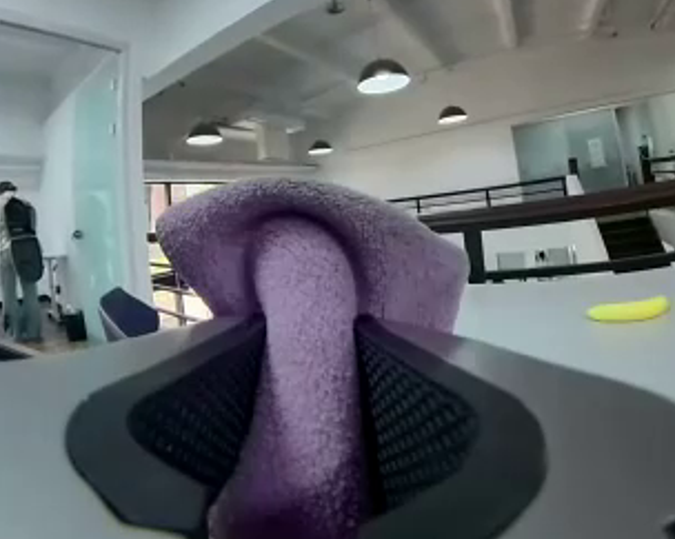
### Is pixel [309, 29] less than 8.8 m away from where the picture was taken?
Yes.

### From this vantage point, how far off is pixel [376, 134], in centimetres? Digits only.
645.5

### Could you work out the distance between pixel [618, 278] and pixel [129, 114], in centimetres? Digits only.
283.8

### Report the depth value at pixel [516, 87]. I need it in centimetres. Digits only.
508.3

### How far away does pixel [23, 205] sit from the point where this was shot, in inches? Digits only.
101.4

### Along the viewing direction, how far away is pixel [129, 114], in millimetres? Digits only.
1996

